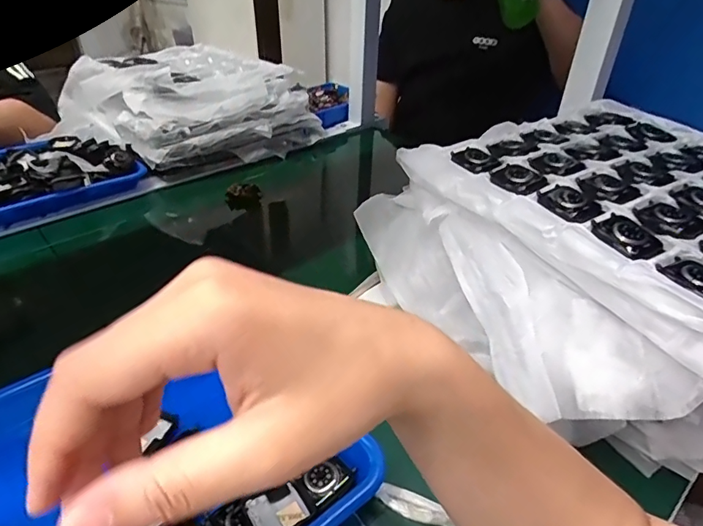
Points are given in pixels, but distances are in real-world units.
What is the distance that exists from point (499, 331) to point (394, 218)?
181 millimetres

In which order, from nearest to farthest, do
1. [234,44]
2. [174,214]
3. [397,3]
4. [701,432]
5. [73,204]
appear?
[701,432], [73,204], [174,214], [397,3], [234,44]

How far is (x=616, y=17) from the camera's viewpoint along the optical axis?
592 mm

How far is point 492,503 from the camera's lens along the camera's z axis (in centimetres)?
22.0

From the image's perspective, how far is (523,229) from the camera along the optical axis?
1.287 feet

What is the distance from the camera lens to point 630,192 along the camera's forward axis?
40.3cm

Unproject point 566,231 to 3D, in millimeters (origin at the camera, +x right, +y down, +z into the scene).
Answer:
(163, -24, 368)

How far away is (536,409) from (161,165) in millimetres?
631

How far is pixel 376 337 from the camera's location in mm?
170

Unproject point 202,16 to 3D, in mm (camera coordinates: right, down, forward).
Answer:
(-543, -900, 1768)

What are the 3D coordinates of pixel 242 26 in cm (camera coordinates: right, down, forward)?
(-36.3, -79.1, 162.2)

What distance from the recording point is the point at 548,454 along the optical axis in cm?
24.0

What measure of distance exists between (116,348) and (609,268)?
32.2 cm

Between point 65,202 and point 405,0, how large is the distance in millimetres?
922

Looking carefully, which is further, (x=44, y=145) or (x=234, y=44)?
(x=234, y=44)

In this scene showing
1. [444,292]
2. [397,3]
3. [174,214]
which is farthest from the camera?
[397,3]

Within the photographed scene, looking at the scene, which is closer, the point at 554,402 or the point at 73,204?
the point at 554,402

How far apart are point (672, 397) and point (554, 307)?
0.322ft

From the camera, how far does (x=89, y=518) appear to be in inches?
4.97

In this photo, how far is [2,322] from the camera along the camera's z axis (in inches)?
39.24

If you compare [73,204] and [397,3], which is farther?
[397,3]

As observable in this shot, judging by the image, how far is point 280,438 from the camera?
144 mm

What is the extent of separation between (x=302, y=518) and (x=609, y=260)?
10.74 inches
